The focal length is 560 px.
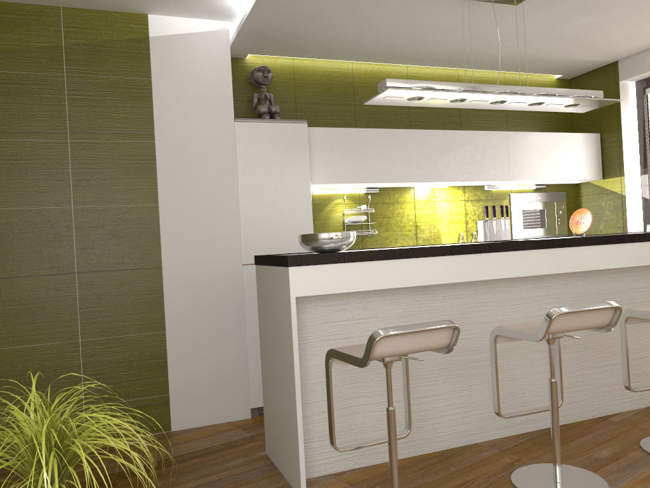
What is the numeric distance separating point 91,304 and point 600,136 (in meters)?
4.62

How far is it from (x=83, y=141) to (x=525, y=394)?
10.3 feet

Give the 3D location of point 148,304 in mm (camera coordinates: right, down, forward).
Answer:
(-1150, 392, 3675)

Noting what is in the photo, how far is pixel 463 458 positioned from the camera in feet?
9.80

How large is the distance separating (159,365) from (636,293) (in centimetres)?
315

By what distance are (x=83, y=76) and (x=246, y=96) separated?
4.11 feet

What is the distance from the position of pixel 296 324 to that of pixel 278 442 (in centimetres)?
74

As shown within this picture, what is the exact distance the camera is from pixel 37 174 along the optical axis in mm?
3460

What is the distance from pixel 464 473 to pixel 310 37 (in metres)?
3.02

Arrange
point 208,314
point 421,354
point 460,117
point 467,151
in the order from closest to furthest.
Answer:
point 421,354 → point 208,314 → point 467,151 → point 460,117

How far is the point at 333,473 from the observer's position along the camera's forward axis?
114 inches

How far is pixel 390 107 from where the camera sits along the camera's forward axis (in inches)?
191

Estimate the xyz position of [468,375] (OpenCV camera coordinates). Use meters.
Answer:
(0.81, 0.74, 3.19)

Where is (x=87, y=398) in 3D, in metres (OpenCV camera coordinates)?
(-1.49, 0.97, 3.54)

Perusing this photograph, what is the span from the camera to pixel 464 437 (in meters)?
3.18

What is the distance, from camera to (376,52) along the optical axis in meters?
4.46

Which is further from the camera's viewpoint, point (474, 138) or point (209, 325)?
point (474, 138)

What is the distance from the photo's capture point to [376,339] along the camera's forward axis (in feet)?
6.67

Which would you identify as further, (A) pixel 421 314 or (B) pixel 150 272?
(B) pixel 150 272

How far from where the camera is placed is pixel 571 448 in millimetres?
3044

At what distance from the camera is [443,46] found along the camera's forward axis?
4.40m

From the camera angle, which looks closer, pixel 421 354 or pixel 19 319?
pixel 421 354

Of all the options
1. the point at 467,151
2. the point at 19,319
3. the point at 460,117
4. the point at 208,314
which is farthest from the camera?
the point at 460,117
